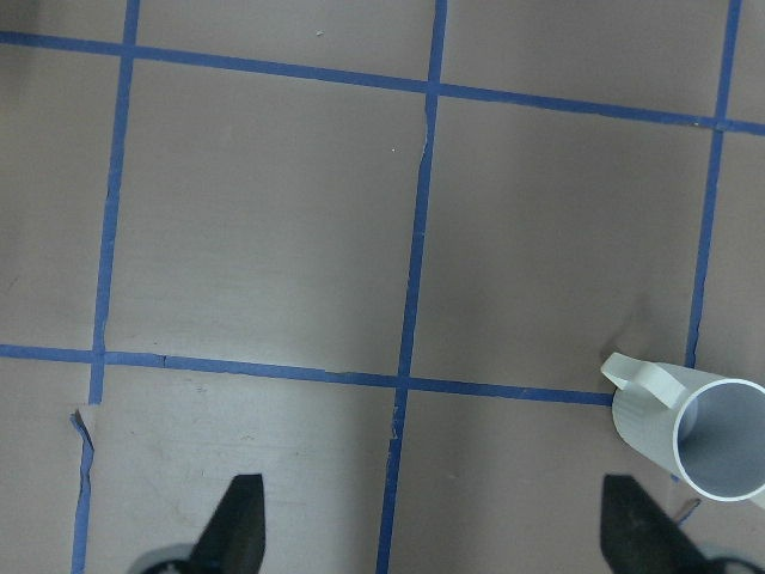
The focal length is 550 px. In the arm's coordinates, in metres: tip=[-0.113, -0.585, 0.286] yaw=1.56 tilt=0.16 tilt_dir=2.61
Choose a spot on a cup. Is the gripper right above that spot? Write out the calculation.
Cup: at (697, 421)
Going straight down, the gripper lands at: (376, 369)
Offset right in the picture ~ 0.270 m
Offset up in the picture ~ -0.052 m
Picture right, in the arm's axes = (cos(yaw), sin(yaw)) = (cos(1.56), sin(1.56)) = (0.011, 1.000)
Picture up, in the arm's axes = (-sin(yaw), cos(yaw)) = (-1.000, 0.011)
Move = offset right * picture right + offset up * picture up = 0.270 * (0.011, 1.000) + (-0.052) * (-1.000, 0.011) = (0.055, 0.269) m
Target = tip + move = (-0.113, -0.585) + (0.055, 0.269) = (-0.058, -0.316) m
Length of the move = sqrt(0.055**2 + 0.269**2) = 0.275 m
Lined up (within 0.02 m)? 0.275 >= 0.02, so no
